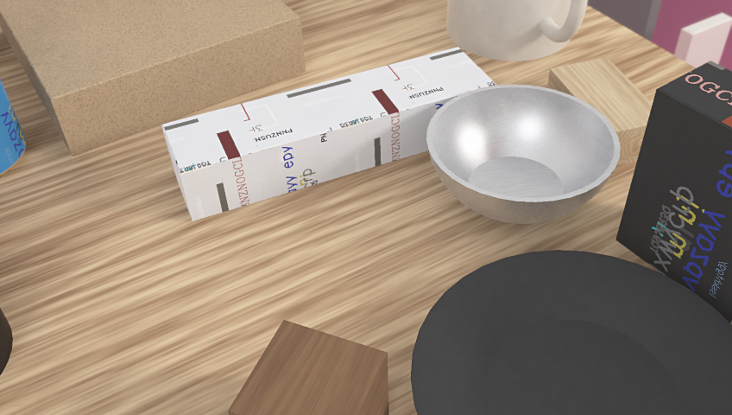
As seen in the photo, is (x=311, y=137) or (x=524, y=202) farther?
(x=311, y=137)

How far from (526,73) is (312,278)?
8.92 inches

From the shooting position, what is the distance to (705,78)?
333mm

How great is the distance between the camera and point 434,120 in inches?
16.22

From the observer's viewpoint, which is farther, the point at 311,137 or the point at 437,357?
the point at 311,137

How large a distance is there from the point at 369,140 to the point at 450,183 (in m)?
0.067

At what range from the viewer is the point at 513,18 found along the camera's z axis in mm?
501

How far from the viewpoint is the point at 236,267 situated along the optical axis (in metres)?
0.389

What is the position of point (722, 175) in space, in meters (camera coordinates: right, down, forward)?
(0.151, -0.014, 0.319)

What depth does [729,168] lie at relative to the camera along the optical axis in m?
0.315

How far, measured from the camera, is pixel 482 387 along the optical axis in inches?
12.82

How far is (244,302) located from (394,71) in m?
0.170

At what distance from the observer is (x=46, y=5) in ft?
1.690

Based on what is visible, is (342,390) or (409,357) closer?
(342,390)

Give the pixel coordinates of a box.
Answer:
[313, 131]

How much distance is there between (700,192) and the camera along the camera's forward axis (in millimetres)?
333

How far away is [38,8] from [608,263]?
1.330 ft

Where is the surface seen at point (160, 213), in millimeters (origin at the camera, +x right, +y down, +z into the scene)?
(-114, 4, 421)
